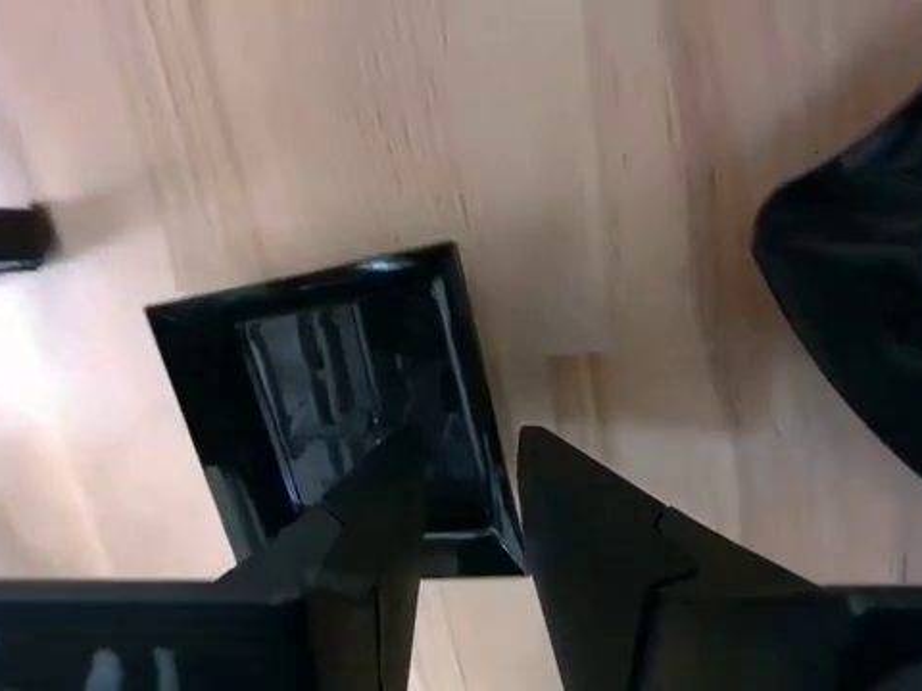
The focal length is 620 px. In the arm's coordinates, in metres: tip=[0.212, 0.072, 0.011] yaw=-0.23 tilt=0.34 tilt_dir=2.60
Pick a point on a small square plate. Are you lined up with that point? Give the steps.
Small square plate: pixel (323, 392)
Spot straight below the gripper: (498, 430)
Error right in the picture: about -0.035 m
Error up in the picture: about 0.006 m
Picture right, in the arm's axes = (cos(yaw), sin(yaw)) = (cos(-0.23), sin(-0.23)) = (0.974, -0.228)
Picture up, in the arm's axes = (-sin(yaw), cos(yaw)) = (0.228, 0.974)
Move = error right * picture right + error up * picture up = -0.035 * (0.974, -0.228) + 0.006 * (0.228, 0.974) = (-0.033, 0.014) m
Goal = tip + move = (0.212, 0.072) + (-0.033, 0.014) = (0.179, 0.086) m
Length of the move = sqrt((-0.033)^2 + 0.014^2) = 0.036 m
Lined up (within 0.02 m)? 0.036 >= 0.02, so no
